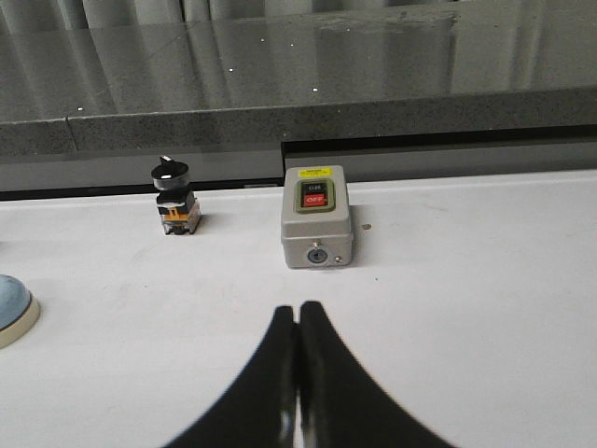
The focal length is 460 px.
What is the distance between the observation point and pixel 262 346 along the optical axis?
0.090m

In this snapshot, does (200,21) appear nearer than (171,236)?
No

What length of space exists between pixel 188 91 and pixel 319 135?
17.4 centimetres

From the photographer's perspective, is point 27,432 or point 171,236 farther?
point 171,236

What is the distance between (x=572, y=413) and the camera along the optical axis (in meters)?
0.264

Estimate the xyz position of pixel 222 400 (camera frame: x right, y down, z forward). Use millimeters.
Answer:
(-11, 29, 73)

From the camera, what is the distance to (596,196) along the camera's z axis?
45.7 centimetres

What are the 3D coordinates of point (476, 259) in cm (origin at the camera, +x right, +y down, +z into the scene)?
(15.2, 3.9, 38.7)

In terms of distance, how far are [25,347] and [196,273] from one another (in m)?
0.135

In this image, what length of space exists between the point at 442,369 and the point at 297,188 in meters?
0.191

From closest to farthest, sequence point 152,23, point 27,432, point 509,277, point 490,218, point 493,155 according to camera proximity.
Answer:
point 27,432
point 509,277
point 490,218
point 493,155
point 152,23

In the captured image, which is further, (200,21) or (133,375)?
(200,21)

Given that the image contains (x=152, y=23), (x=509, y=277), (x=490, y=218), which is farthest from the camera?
(x=152, y=23)

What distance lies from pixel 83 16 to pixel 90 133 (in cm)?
70.3

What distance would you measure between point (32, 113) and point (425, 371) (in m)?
0.476

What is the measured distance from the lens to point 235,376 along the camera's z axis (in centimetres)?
30.5

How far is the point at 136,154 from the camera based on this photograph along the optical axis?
516mm

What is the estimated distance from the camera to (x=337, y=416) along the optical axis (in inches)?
2.65

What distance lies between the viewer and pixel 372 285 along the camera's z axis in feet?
1.214

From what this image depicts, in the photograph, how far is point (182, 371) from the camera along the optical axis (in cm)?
31.2

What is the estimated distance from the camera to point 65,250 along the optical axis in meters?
0.448

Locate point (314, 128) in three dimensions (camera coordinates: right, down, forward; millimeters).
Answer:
(20, -88, 477)

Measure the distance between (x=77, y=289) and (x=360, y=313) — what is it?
24.0 centimetres
